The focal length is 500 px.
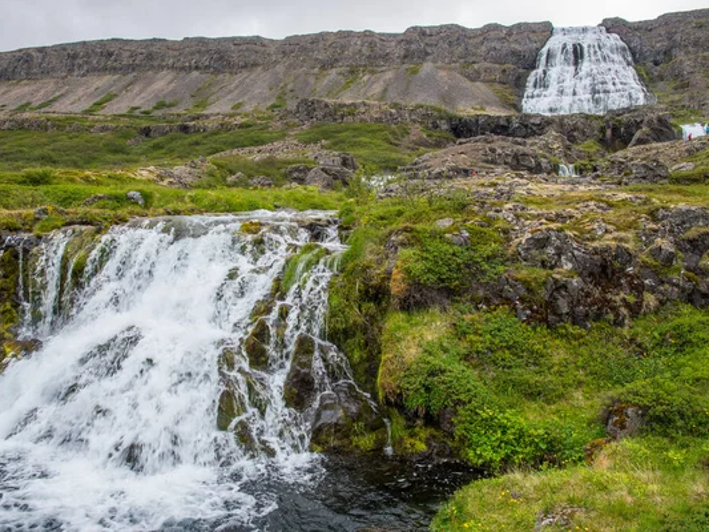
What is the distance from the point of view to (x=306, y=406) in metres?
13.8

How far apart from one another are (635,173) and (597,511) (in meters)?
25.1

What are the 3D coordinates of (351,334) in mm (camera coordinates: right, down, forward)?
(-88, 2094, 15387)

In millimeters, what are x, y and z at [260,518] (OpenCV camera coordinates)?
(-1929, 5140, 10211)

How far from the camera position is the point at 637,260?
15.2 metres

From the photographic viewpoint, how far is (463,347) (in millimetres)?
13455

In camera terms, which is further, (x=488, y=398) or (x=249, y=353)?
(x=249, y=353)

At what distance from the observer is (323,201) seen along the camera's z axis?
115 feet

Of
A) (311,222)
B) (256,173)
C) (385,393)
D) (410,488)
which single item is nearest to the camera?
(410,488)

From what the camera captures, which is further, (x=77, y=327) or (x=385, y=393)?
(x=77, y=327)

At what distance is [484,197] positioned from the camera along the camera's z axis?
2286 cm

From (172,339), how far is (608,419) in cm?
1220

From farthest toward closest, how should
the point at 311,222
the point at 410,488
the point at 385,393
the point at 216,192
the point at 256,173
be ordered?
the point at 256,173 > the point at 216,192 > the point at 311,222 > the point at 385,393 > the point at 410,488

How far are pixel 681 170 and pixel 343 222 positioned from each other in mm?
23777

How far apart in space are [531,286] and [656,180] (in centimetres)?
1807

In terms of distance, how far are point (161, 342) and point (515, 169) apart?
123ft

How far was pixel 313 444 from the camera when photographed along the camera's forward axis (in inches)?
512

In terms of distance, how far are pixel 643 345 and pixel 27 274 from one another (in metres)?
21.5

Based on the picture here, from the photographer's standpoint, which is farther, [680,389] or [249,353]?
[249,353]

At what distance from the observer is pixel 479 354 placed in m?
13.4

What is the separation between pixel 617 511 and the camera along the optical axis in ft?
25.9

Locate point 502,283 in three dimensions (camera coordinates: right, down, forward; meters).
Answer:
(4.27, 0.52, 14.74)

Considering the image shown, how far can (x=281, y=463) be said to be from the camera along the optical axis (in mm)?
12372
